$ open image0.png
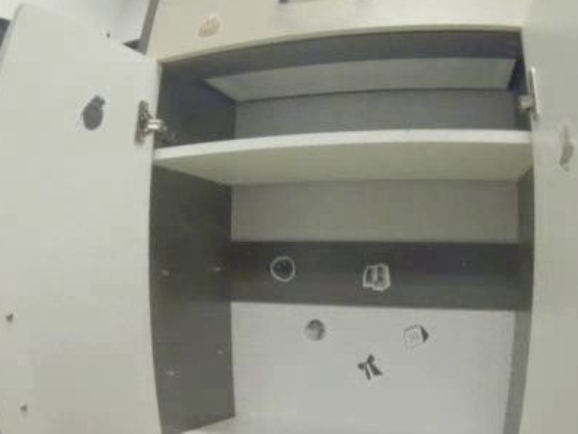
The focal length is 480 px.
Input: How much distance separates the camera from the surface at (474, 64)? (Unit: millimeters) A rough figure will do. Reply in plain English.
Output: Around 604 millimeters.
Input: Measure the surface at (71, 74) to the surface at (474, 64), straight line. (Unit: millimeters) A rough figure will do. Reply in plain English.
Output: I get 520 millimeters.
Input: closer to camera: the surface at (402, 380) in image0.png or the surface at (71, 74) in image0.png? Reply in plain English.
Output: That's the surface at (71, 74) in image0.png.
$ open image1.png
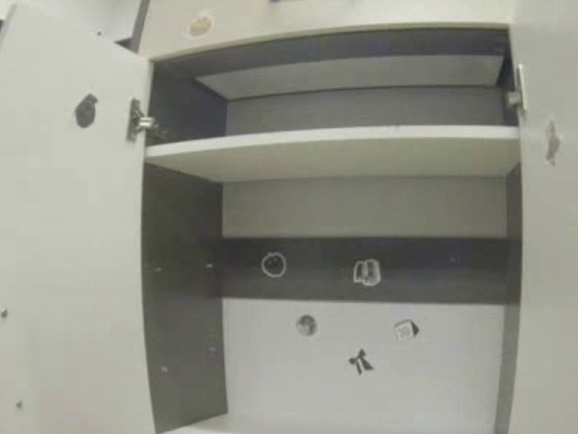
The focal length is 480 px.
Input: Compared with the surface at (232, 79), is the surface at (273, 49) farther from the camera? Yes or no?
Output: no
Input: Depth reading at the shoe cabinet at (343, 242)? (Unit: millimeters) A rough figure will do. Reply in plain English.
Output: Looks like 849 millimeters.
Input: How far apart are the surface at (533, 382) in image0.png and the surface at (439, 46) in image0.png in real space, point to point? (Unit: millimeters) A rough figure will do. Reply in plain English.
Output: Roughly 474 millimeters in a straight line.
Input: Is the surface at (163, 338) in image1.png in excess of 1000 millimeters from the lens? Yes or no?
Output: no
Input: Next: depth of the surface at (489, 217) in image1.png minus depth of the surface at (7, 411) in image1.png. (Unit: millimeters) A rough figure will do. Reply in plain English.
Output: That's about 409 millimeters.
